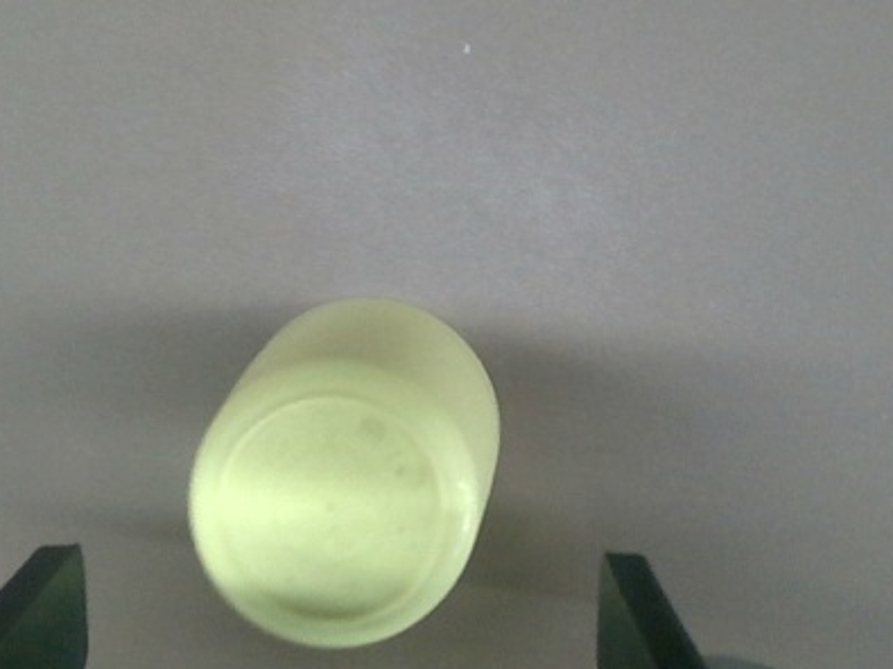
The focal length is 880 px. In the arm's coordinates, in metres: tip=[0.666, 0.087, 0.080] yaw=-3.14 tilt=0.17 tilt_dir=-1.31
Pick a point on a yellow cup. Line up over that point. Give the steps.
Yellow cup: at (344, 466)
Going straight down, the gripper lands at: (352, 570)
Offset right in the image ≈ -0.001 m
Offset up in the image ≈ 0.020 m
Image right, in the arm's axes = (cos(yaw), sin(yaw)) = (cos(-3.14), sin(-3.14)) = (-1.000, -0.002)
Image up, in the arm's axes = (-sin(yaw), cos(yaw)) = (0.002, -1.000)
Move = offset right × image right + offset up × image up = -0.001 × (-1.000, -0.002) + 0.020 × (0.002, -1.000) = (0.001, -0.020) m
Goal = tip + move = (0.666, 0.087) + (0.001, -0.020) = (0.667, 0.067) m
Length of the move = √(0.001² + (-0.020)²) = 0.02002 m
Already lined up (within 0.02 m)? 0.02002 ≥ 0.02, so no
